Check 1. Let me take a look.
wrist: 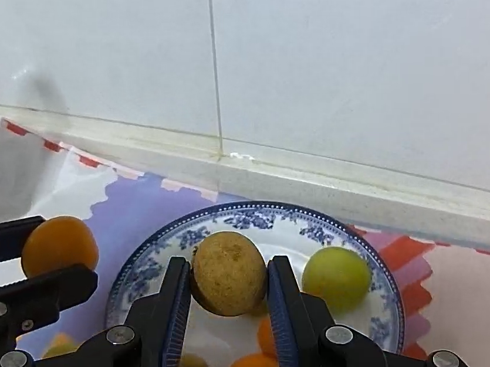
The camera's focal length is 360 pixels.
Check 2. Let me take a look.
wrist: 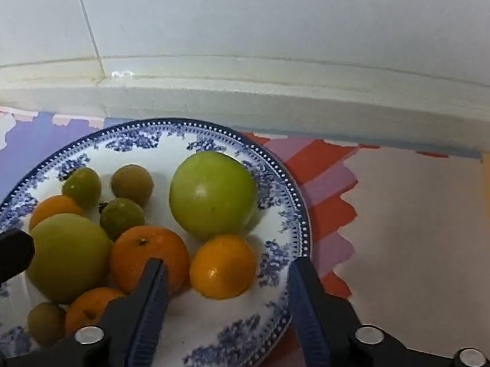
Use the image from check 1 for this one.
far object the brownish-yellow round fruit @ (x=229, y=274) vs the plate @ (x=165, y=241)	plate
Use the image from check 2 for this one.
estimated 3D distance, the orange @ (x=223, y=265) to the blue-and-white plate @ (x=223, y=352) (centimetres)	4.3
